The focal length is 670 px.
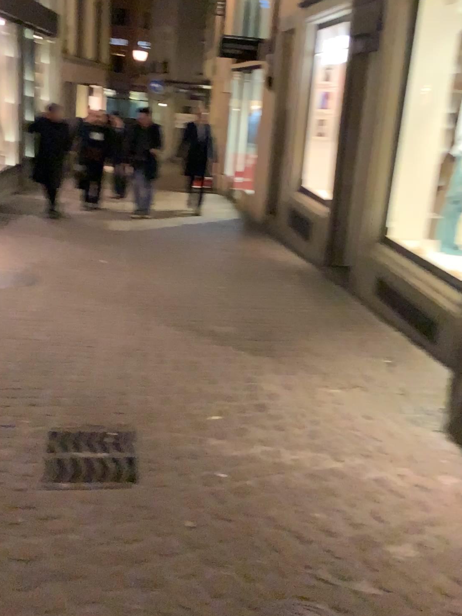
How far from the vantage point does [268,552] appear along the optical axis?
7.23ft

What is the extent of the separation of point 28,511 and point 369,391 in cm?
186

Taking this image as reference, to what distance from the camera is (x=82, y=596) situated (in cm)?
197

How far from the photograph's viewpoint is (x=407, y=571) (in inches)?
84.2

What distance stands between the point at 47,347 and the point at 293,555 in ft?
7.40

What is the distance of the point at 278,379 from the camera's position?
3704 mm

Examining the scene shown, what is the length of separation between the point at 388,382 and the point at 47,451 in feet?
6.03

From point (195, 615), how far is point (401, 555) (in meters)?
0.71

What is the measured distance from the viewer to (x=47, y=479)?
8.47 ft

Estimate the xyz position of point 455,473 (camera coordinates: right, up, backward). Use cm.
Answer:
(89, -66, -273)

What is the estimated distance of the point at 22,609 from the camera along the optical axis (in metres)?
1.91

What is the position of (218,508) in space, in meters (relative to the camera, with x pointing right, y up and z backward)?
(-0.05, -0.71, -2.44)

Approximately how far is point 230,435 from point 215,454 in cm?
19

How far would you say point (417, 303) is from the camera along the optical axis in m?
4.37

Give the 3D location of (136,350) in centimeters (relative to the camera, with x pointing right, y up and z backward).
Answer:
(-57, -26, -404)

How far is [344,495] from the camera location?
2.55 m

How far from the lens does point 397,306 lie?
4609 millimetres
